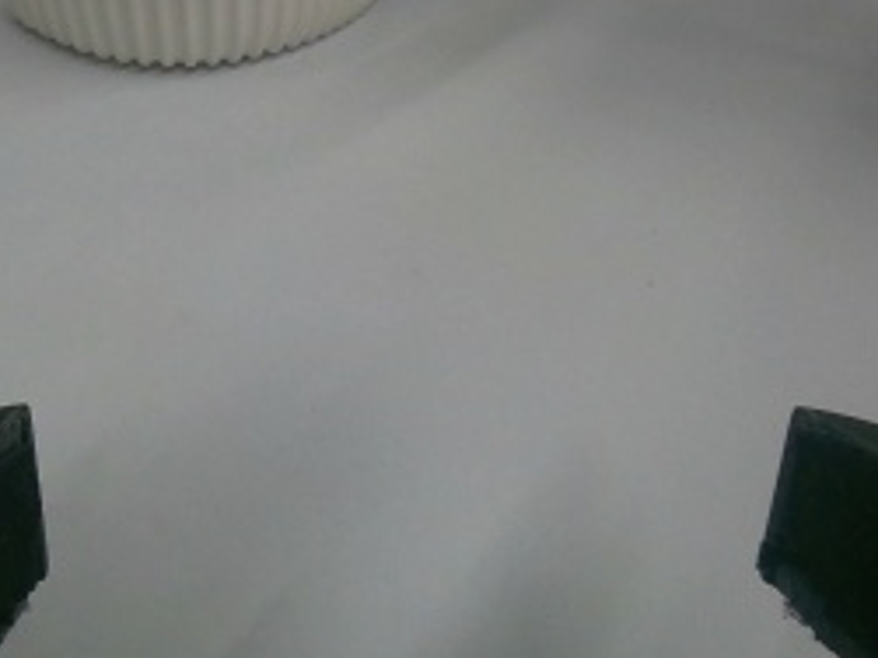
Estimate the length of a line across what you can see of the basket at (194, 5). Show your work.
Physical span ≈ 11.6 cm
Opposite edges: (8, 15), (358, 15)
Apparent span = 358 - 8 = 350 px
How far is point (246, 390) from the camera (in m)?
0.169
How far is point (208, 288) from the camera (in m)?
0.187
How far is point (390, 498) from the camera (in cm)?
15.4
